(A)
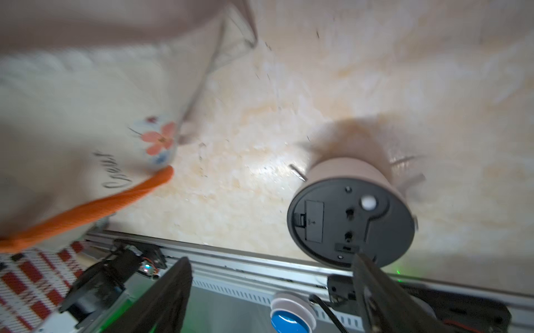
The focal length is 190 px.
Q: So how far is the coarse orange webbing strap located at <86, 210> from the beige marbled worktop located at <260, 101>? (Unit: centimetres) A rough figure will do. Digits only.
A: 19
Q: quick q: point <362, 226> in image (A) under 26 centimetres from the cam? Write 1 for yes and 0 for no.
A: 1
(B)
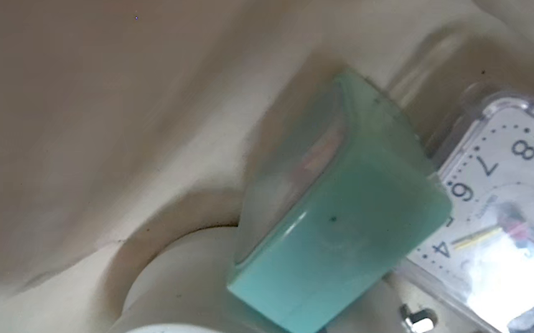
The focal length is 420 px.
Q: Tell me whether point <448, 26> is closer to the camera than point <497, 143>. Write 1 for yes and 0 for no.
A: 0
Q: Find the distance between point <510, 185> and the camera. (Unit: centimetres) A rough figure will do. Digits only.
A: 12
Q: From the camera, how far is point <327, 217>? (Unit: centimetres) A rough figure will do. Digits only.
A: 11
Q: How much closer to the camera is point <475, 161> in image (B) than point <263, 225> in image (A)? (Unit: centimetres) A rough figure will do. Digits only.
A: 18
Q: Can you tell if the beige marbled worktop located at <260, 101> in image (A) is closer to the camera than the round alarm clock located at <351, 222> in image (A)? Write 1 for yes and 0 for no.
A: 0
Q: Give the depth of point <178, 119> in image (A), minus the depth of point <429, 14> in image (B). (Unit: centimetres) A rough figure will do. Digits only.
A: 4
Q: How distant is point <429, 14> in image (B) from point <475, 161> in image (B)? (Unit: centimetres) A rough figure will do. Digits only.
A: 5
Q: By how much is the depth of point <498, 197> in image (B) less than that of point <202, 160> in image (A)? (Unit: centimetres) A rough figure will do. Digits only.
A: 17
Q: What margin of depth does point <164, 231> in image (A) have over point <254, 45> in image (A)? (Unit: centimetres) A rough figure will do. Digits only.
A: 22
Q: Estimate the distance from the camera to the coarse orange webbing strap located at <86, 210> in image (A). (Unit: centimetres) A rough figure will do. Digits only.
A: 15
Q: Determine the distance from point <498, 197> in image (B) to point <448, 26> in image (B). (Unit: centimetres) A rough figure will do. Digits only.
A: 5
